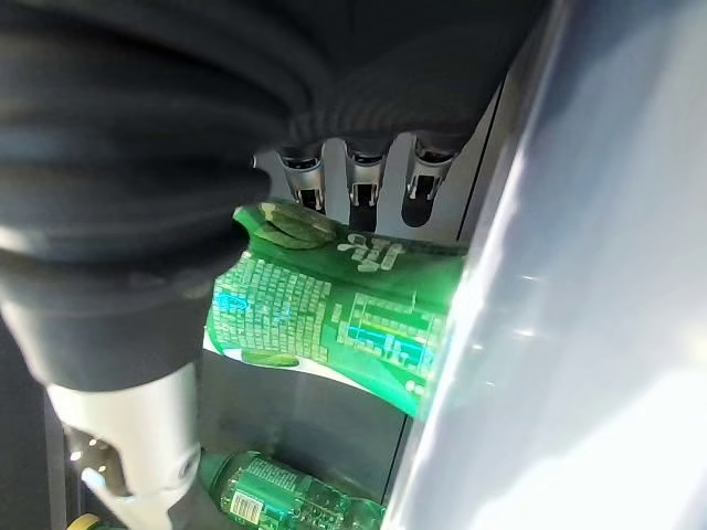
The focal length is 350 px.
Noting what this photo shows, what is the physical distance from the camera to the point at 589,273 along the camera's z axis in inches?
2.72

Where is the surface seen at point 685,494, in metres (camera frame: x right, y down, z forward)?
(0.068, 0.041, 0.066)

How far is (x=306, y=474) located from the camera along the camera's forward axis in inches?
12.99

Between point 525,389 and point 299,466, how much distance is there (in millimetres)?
333

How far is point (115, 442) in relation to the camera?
6.2 cm

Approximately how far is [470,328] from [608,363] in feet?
0.088

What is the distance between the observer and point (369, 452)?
32.6 centimetres

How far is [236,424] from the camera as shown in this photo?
1.241 ft

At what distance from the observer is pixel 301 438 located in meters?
0.350

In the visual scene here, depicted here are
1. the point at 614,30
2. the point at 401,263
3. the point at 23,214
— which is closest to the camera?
the point at 23,214

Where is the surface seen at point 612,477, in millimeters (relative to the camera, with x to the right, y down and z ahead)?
(58, 41, 73)

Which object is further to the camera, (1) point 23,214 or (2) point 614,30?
(2) point 614,30

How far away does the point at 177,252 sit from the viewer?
49 mm

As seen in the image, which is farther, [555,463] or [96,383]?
[555,463]

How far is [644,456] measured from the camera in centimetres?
6.9

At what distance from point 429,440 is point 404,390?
0.014 m

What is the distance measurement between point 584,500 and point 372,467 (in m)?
0.282

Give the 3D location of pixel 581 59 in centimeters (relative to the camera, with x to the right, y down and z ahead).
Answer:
(4.6, -4.2, 6.6)

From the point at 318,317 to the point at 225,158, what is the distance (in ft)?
0.199

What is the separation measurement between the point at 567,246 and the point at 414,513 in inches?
3.63

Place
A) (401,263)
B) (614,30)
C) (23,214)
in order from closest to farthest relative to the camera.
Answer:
1. (23,214)
2. (614,30)
3. (401,263)

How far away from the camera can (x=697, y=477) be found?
65 millimetres
